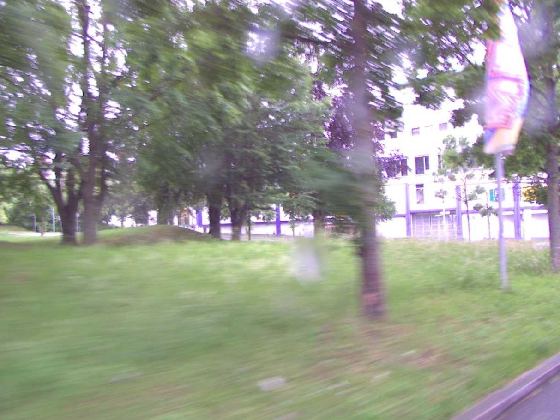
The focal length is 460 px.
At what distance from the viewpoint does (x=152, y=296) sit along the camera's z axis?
22.7 feet

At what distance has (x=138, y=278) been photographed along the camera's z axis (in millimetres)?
8422

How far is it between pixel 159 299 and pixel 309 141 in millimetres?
3337

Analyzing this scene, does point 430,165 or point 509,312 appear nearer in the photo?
point 509,312

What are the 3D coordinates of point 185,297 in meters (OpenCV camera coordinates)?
(-1.52, 1.35, 7.23)

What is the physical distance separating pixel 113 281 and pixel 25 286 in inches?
58.5

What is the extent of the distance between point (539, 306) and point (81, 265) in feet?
28.0

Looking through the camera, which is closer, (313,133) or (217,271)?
(313,133)

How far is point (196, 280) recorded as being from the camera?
28.5 ft

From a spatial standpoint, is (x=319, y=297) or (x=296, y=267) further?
(x=296, y=267)

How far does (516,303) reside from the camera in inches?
321

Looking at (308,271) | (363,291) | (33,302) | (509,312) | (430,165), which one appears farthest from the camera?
(430,165)

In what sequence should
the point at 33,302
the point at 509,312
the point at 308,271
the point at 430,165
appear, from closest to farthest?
the point at 33,302 → the point at 509,312 → the point at 308,271 → the point at 430,165

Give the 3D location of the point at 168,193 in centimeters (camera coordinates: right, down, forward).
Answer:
(-1077, -157, 4348)

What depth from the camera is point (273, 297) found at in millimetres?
6932

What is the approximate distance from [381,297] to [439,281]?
10.6 ft

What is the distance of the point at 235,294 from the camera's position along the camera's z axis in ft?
22.3

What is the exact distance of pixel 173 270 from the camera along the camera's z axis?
9.36 m

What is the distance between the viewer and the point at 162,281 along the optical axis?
28.8ft

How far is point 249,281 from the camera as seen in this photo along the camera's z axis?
8439 mm

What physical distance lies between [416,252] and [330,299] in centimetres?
586

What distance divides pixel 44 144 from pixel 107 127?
2713 mm

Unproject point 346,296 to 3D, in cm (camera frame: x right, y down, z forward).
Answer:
(102, 128, 706)
